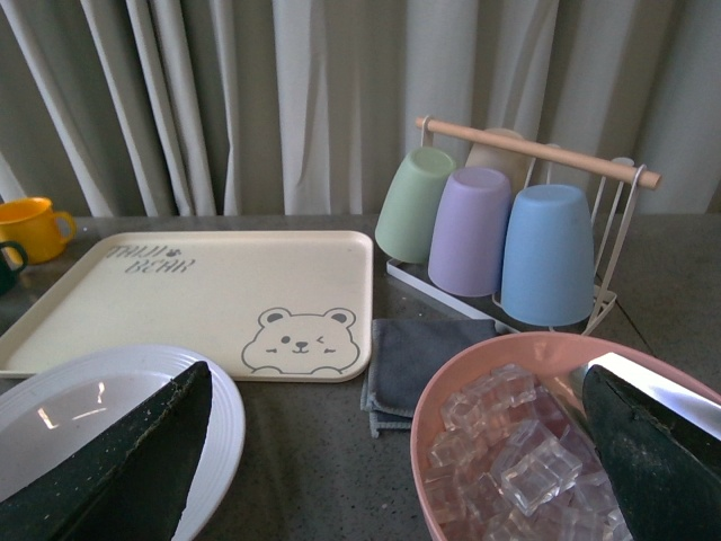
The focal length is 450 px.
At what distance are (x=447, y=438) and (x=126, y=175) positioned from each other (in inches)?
25.32

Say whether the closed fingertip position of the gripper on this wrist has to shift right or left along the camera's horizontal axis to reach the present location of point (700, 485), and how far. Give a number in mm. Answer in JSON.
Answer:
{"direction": "right", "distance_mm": 45}

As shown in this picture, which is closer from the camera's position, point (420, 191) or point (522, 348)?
point (522, 348)

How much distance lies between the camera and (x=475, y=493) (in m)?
0.26

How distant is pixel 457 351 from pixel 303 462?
171mm

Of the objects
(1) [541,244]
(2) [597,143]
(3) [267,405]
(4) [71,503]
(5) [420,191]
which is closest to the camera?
(4) [71,503]

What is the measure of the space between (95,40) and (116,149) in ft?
0.53

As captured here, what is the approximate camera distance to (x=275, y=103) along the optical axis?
61.4 centimetres

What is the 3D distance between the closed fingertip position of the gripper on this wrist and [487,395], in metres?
0.22

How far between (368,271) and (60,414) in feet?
1.11

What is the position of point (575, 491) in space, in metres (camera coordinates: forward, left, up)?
(0.260, -0.125, -0.126)

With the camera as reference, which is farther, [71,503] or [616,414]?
[616,414]

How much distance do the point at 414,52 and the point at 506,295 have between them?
13.60 inches

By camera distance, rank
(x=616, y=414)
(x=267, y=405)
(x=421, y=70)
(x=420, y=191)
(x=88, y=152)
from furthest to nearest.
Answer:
(x=88, y=152), (x=421, y=70), (x=420, y=191), (x=267, y=405), (x=616, y=414)

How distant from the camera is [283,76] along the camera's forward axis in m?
0.56

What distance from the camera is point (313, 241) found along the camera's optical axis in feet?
2.04

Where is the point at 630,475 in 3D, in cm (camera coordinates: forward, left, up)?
(8.4, -5.1, -3.8)

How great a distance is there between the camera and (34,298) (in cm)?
53.2

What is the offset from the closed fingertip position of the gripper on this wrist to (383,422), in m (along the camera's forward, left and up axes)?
(0.266, -0.011, -0.097)

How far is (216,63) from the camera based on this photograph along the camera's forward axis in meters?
0.58

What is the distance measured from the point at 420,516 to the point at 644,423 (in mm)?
261

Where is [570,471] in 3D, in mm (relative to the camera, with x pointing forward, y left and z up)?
(262, -123, -115)

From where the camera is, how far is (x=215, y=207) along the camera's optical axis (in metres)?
0.71

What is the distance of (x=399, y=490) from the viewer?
0.32 m

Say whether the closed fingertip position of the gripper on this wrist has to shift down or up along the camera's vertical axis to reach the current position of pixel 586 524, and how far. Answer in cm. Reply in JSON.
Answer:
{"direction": "down", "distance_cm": 11.4}

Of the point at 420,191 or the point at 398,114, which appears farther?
the point at 398,114

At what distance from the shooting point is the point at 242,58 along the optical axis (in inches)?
22.73
